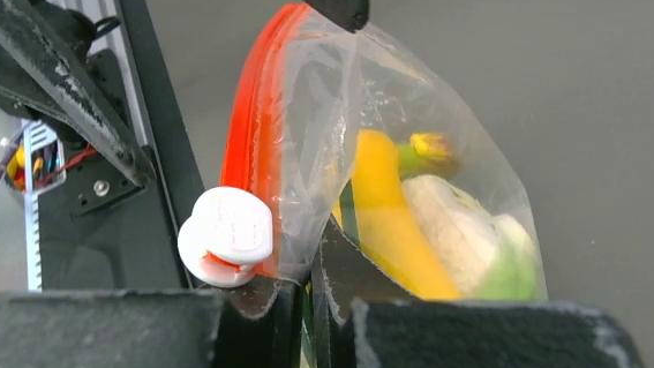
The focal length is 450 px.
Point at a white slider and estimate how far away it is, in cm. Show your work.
Position in the image: (225, 234)
Edges: (202, 280), (253, 195)
Span in pixels = sqrt((253 - 202)**2 + (280 - 195)**2) = 99 px
True span ~ 1.8 cm
Depth = focal length * true span / span in pixels = 450 * 1.8 / 99 = 8.2 cm
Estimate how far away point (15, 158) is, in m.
0.464
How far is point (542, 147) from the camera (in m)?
0.348
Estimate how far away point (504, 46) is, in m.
0.403
